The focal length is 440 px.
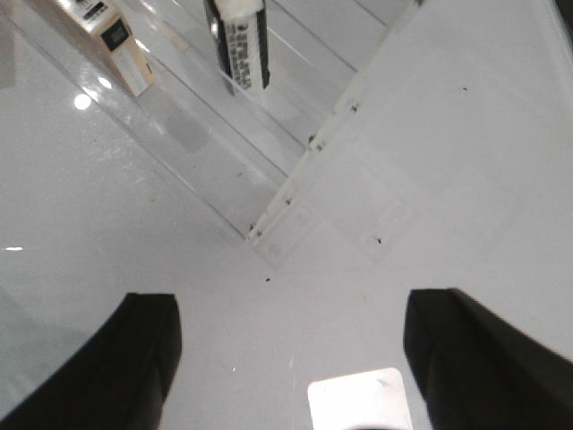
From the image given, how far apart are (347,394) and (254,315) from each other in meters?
0.086

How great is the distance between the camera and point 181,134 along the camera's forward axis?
0.343 m

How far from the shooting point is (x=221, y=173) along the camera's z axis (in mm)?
339

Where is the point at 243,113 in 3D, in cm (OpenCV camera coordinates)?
(-3.2, -7.2, 34.9)

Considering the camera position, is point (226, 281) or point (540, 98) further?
point (540, 98)

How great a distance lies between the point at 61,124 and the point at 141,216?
0.314 ft

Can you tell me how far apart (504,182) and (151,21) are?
0.308 m

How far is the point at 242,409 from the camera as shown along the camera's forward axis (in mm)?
310

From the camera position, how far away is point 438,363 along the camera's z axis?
87 mm

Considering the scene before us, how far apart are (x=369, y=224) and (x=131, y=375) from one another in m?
0.274

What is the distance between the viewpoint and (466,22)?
0.373m

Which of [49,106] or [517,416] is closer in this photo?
[517,416]

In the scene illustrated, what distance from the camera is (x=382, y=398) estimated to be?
316 millimetres

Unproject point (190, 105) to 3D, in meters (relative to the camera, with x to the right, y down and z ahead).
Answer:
(-0.073, -0.078, 0.348)

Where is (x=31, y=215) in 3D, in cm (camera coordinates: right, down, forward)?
(-18.5, 0.8, 32.7)

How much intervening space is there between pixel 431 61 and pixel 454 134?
2.55 inches

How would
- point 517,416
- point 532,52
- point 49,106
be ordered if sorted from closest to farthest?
point 517,416
point 49,106
point 532,52

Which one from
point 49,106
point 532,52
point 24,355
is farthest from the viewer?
point 532,52

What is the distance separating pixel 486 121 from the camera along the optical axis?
35.6cm

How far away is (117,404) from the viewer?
2.89 inches

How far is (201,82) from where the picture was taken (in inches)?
13.83

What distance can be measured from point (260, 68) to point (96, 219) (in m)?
0.174

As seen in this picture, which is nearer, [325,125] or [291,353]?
[291,353]
